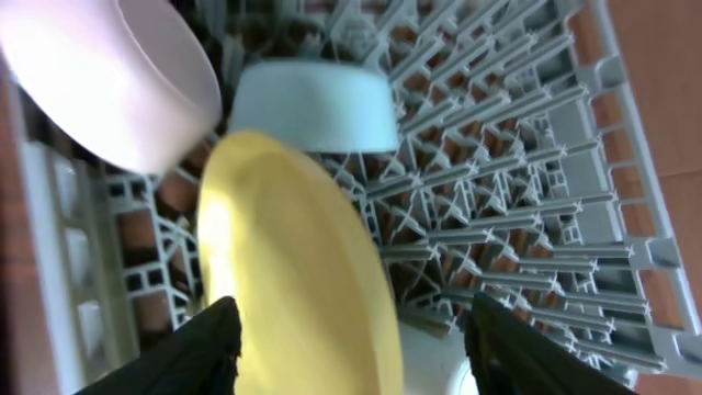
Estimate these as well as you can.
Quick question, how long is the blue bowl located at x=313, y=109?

10.1 cm, roughly.

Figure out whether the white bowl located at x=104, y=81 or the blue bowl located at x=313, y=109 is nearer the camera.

That's the white bowl.

